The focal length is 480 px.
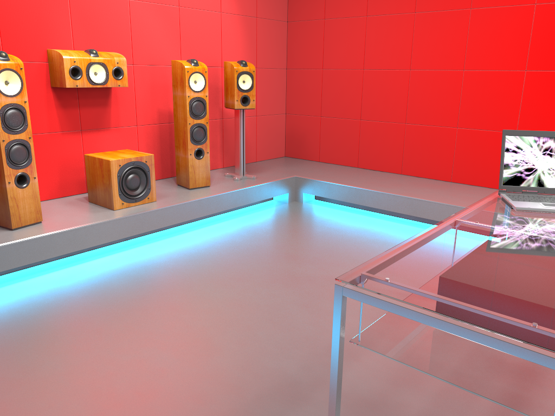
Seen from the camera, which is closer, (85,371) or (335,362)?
(335,362)

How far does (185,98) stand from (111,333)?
2.14 m

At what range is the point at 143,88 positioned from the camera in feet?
13.4

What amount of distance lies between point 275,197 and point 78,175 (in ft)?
5.94

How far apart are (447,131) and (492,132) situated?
0.39m

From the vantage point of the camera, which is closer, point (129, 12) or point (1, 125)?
point (1, 125)

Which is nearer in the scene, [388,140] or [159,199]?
[159,199]

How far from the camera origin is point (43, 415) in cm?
173

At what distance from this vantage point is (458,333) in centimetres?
105

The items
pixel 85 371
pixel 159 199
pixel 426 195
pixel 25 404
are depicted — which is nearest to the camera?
pixel 25 404

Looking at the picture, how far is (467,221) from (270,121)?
387 cm

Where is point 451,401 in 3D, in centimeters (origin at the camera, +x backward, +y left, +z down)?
(-183, -66, 74)

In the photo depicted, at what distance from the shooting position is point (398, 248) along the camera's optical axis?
1463 mm

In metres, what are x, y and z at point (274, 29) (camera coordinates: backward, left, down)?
(-5.17, 0.03, -1.92)

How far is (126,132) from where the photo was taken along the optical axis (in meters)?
4.03

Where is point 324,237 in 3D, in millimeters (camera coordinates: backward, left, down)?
(-3663, -361, 225)

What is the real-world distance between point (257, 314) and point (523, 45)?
10.2 feet

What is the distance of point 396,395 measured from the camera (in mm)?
1868

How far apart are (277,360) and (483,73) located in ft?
10.6

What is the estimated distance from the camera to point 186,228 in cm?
382

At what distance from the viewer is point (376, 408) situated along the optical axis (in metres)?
1.79

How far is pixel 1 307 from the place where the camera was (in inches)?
98.8

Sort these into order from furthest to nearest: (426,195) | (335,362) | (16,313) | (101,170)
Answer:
(426,195) > (101,170) > (16,313) > (335,362)
